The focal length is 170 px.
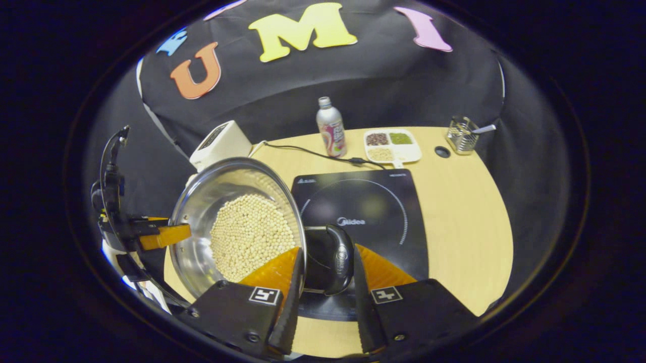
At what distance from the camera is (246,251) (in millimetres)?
203

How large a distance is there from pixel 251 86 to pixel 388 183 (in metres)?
0.620

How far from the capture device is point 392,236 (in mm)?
249

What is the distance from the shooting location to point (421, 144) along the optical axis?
42.2 centimetres

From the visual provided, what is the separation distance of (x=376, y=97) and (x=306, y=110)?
28.2cm

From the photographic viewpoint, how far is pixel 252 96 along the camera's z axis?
1.683ft

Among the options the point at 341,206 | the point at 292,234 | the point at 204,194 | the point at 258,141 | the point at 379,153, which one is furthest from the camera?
the point at 258,141

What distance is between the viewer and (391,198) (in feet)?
0.975

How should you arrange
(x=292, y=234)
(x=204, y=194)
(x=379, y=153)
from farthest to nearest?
(x=379, y=153) → (x=204, y=194) → (x=292, y=234)

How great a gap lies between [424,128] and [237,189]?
598mm

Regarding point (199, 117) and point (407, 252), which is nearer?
point (407, 252)

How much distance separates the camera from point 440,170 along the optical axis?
34.9 cm

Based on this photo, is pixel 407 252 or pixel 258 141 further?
pixel 258 141

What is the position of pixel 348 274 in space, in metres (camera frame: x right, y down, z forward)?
(0.021, 0.087, 0.120)

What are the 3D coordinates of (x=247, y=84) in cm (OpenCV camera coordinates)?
(-30.2, -44.5, 46.6)

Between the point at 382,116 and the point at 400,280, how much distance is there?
0.655m

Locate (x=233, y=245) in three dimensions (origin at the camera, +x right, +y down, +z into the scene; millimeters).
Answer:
(-143, 110, 213)

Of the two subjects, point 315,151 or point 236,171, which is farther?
point 315,151

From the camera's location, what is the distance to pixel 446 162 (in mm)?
358

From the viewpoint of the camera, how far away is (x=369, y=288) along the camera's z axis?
7.6 cm

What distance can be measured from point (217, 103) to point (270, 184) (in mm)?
662

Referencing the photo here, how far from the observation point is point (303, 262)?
12.3cm

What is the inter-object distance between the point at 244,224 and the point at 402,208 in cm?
27.8
